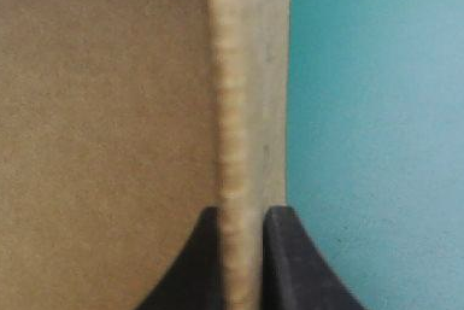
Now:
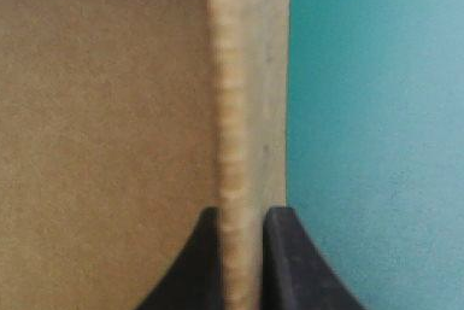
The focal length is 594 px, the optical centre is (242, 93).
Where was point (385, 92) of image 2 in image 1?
[330, 135]
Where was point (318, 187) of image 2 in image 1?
hidden
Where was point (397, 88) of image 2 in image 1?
[343, 131]
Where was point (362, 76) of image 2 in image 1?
[306, 116]
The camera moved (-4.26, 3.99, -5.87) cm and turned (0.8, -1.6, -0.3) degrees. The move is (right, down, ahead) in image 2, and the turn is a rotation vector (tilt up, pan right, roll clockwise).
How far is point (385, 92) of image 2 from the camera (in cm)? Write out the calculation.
Match in image 1: (330, 135)
Lens distortion: small
With the camera's turn undone = (330, 135) rotated by (-0.8, 1.6, 0.3) degrees = (347, 144)
Disparity in y = 144 - 92 = 52 px
Pixels from centre = 144 - 93 = 51 px
Depth = (focal length × move down - pixels from centre × move ahead) / disparity = (594 × 3.99 - 51 × (-5.87)) / 52 = (2370.06 - (-299.37)) / 52 = 2669.43 / 52 = 51.3 cm
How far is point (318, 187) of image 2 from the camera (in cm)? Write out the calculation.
Match in image 1: hidden, so can't triangulate
Depth by eye ≈ 49.2 cm
